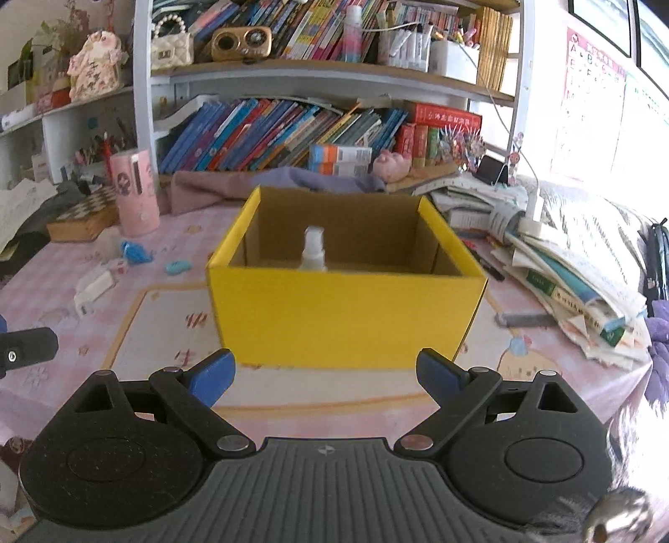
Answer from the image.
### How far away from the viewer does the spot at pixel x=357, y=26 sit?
About 21.6 inches.

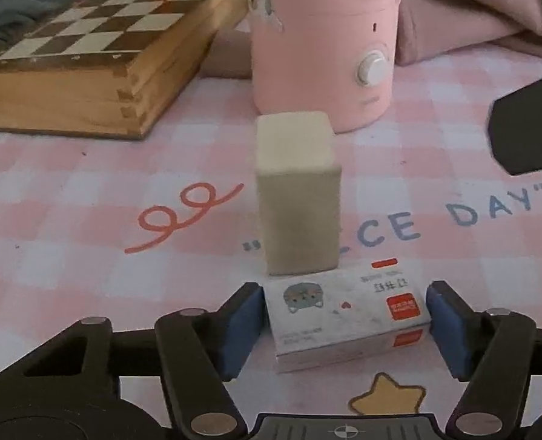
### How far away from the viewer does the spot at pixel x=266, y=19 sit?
About 8.6 inches.

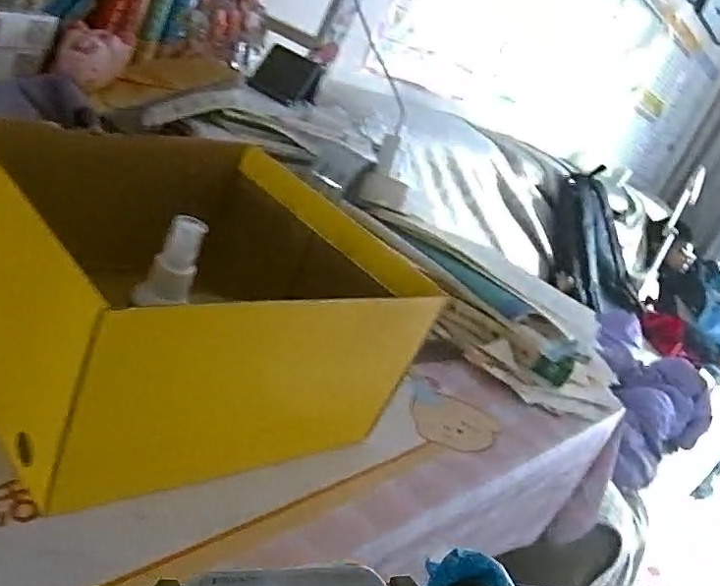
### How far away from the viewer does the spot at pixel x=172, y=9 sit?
About 36.0 inches.

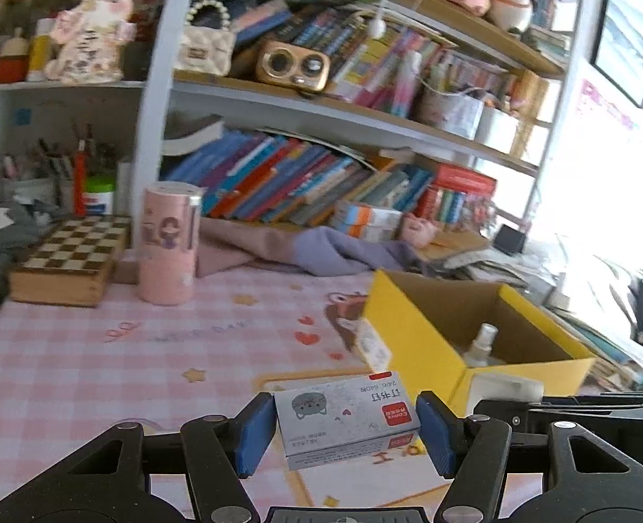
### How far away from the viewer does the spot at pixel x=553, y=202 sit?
About 55.8 inches.

